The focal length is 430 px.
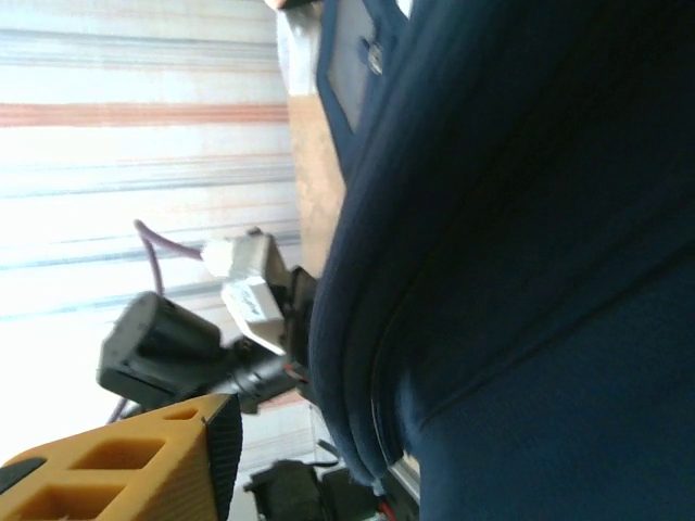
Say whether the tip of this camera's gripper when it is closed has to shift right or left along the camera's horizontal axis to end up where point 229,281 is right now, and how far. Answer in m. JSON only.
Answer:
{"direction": "left", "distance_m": 0.069}

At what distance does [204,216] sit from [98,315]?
0.757 ft

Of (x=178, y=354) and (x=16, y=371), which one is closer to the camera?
(x=178, y=354)

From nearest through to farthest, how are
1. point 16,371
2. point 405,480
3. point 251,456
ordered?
point 405,480, point 16,371, point 251,456

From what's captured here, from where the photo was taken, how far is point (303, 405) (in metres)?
0.83

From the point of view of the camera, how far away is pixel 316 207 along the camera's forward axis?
628 mm

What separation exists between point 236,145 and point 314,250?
23.9cm

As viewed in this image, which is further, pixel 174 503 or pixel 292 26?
pixel 292 26

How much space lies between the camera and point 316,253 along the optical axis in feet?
2.16

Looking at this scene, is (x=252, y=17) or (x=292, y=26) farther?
(x=252, y=17)

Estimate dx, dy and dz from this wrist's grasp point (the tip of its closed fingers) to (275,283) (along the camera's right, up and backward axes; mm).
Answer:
(-45, 17, -178)

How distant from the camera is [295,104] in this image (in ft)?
2.16

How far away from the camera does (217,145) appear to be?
726 millimetres

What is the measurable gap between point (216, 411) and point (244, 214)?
69.7 centimetres

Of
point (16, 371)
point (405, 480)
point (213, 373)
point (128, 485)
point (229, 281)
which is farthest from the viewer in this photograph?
point (16, 371)

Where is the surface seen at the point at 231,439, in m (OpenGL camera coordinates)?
(-0.024, -0.038, -0.089)

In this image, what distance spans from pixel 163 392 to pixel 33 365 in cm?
50.3

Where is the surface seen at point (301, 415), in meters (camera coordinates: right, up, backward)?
(-0.084, -0.305, -0.827)

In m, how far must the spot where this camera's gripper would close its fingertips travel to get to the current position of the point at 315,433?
0.80

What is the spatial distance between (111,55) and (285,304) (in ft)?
1.95

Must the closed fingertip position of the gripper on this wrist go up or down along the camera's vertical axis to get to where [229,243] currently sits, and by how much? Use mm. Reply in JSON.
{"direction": "up", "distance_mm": 43}

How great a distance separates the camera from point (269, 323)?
27.5 cm

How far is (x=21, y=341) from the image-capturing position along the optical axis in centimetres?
64.7

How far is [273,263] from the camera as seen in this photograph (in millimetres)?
273

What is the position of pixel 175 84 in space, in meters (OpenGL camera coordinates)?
(-0.276, 0.283, -0.693)

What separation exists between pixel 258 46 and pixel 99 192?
36.0 cm

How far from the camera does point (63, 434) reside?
681mm
